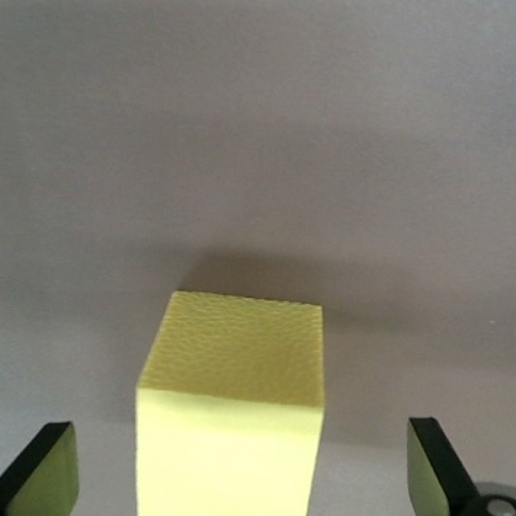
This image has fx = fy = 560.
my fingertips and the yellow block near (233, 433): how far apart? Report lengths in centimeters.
1.5 centimeters.

